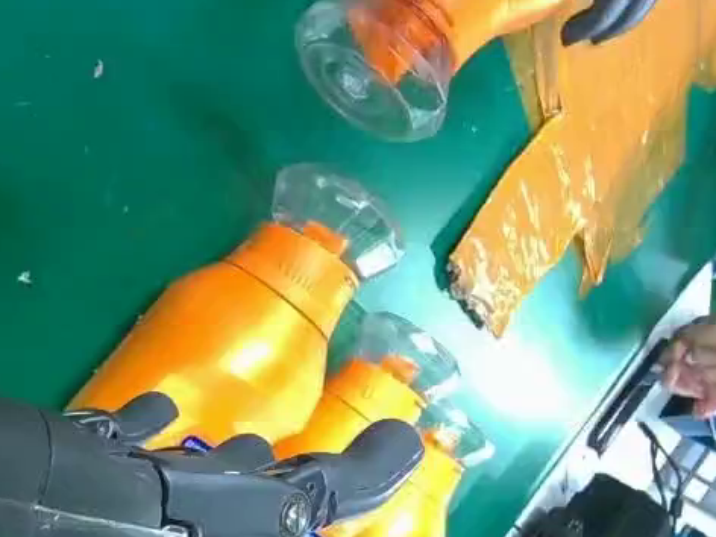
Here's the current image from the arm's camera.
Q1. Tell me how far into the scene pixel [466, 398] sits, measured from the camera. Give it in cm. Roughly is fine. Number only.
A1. 56

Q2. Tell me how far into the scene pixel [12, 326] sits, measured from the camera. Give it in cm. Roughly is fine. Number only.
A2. 23

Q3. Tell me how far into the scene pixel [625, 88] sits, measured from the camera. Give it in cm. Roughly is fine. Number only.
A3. 54

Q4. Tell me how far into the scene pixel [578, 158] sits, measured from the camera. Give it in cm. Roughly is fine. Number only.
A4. 53

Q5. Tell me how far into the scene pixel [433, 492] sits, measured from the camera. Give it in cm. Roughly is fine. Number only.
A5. 43

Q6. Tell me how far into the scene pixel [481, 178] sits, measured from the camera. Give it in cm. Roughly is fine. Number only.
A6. 44

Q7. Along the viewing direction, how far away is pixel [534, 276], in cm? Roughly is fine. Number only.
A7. 55

